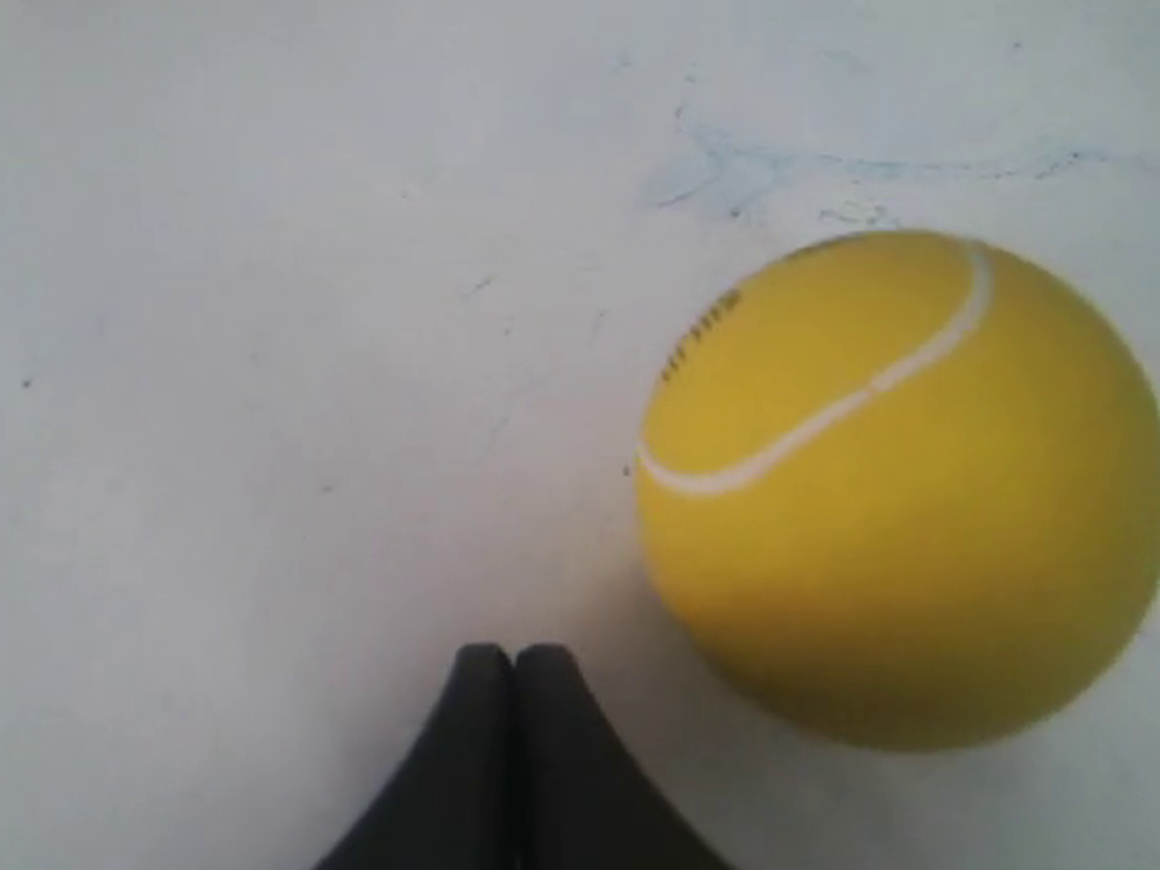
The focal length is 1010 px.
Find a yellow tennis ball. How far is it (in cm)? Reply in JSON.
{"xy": [901, 444], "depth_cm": 9.9}
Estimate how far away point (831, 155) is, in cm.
18.8
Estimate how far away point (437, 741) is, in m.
0.09
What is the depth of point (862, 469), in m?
0.10
